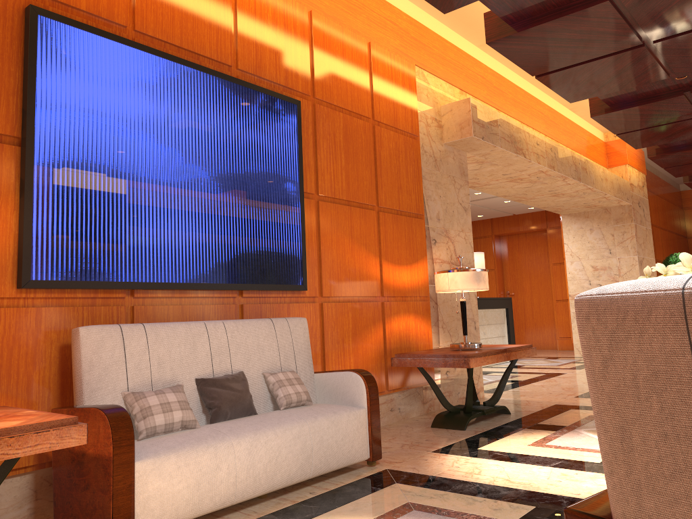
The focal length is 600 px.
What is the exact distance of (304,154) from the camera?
464 centimetres

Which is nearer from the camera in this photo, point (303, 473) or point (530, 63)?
point (303, 473)

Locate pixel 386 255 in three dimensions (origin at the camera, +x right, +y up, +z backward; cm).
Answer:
(36, -18, -532)

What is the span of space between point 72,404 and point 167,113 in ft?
5.70

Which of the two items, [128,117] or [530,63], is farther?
[530,63]

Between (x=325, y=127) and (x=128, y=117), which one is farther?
(x=325, y=127)

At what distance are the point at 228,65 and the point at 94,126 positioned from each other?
1.21 meters

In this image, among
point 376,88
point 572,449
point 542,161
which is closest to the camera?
point 572,449

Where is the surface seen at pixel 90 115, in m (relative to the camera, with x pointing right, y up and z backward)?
(-1.39, 0.65, -3.25)

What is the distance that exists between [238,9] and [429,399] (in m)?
3.79

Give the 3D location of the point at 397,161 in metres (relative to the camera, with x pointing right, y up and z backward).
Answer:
(0.48, 0.69, -5.64)

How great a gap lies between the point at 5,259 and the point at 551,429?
3.90 meters

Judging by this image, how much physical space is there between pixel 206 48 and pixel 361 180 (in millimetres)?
1758

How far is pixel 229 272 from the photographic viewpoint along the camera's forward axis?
3863mm

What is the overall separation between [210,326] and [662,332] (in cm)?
288

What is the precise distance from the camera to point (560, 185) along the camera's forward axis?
897 cm

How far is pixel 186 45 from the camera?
3879 mm

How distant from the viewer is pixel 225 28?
416 centimetres

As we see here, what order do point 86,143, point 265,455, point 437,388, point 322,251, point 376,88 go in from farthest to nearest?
point 376,88
point 437,388
point 322,251
point 86,143
point 265,455

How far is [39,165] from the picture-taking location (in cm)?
301

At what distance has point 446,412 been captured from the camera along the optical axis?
197 inches

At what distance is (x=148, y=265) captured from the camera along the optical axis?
341cm

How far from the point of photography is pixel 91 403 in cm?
282
